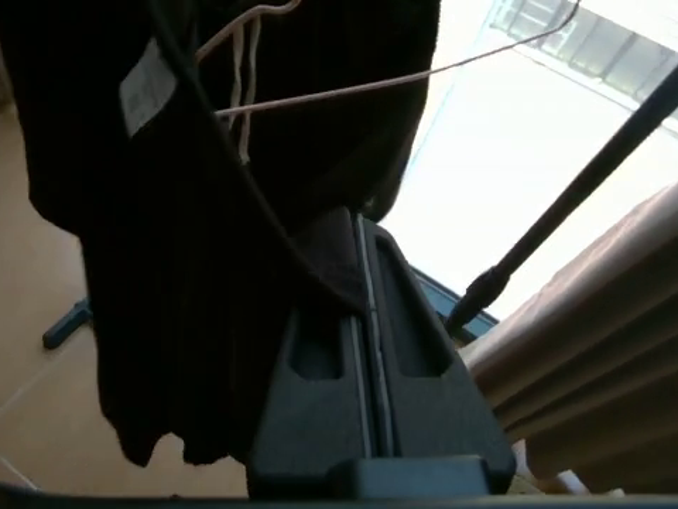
**distance from camera to the spot at pixel (x=68, y=272) (cm)?**
127.5

**Please tell me whether the spot at pixel (x=593, y=417) or the spot at pixel (x=65, y=291) is farther from the camera.**
spot at pixel (x=65, y=291)

**How long would a straight line from the spot at pixel (x=68, y=272) to the spot at pixel (x=514, y=354) be (cm)?**
121.1

**Range to the spot at pixel (x=670, y=272) (cm)?**
73.6

